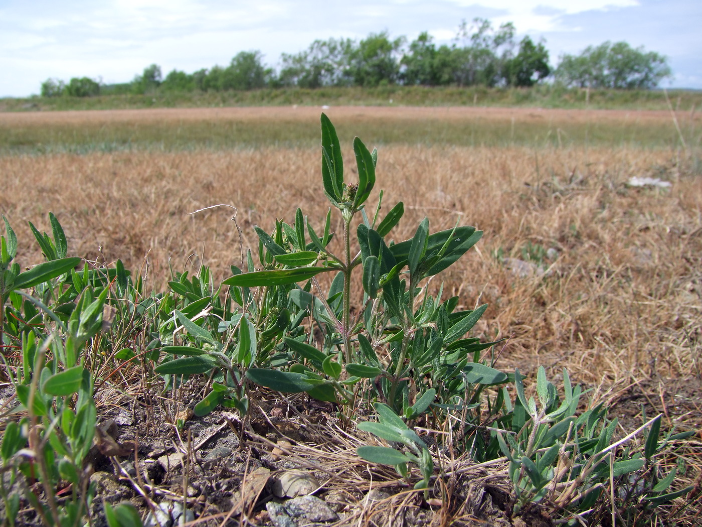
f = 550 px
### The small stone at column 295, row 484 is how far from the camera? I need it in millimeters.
284

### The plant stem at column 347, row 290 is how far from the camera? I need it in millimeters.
302

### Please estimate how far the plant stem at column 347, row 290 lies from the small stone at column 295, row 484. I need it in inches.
4.1

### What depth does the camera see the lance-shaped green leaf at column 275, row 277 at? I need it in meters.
0.275

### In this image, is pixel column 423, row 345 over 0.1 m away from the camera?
Yep

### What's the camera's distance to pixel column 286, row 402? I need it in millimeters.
332

